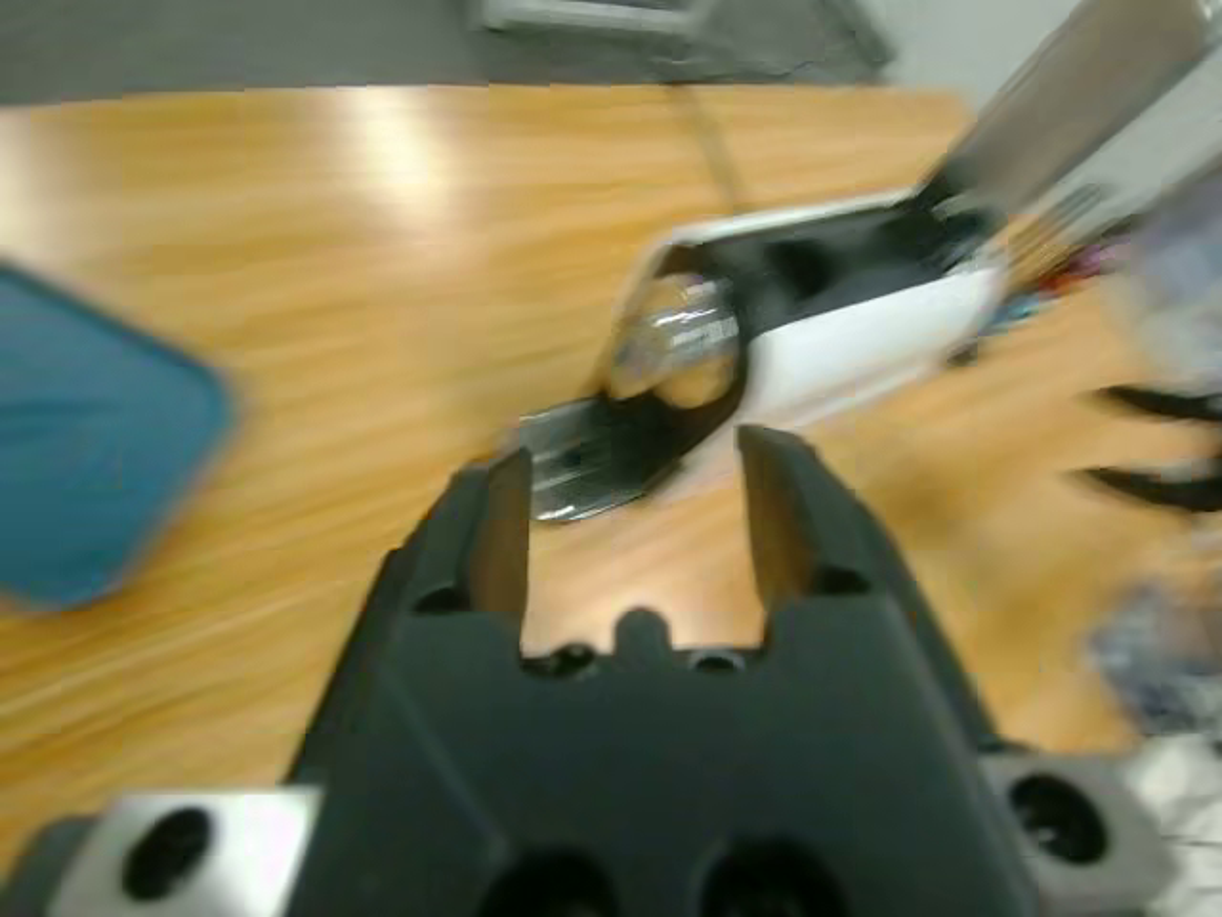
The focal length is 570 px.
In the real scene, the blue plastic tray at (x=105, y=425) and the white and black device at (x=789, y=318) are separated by 38.3 centimetres, point to point.
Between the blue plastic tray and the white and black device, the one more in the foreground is the white and black device.
